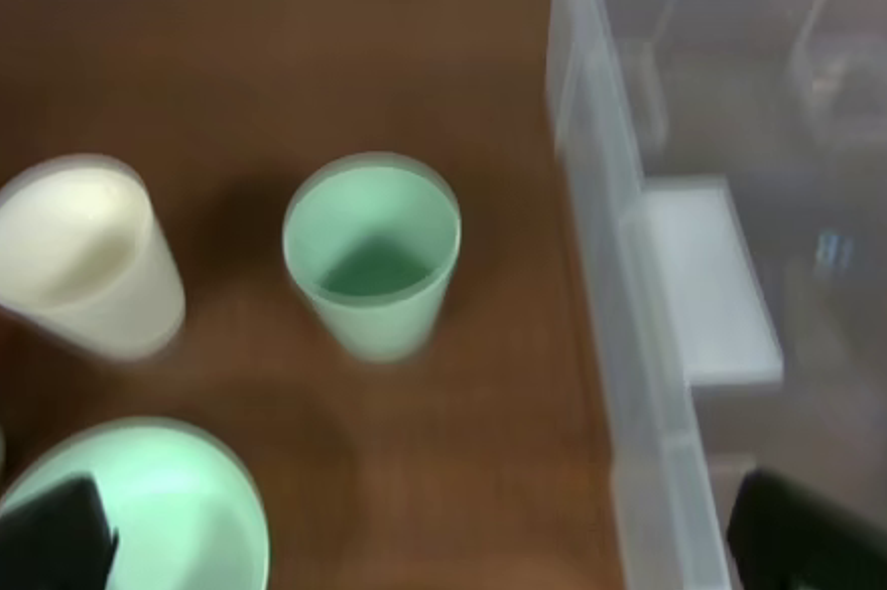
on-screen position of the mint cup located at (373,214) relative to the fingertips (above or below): above
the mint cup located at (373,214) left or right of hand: left
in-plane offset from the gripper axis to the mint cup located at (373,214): left 1.1 inches and down 1.8 inches
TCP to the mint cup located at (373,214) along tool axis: 9.5 inches
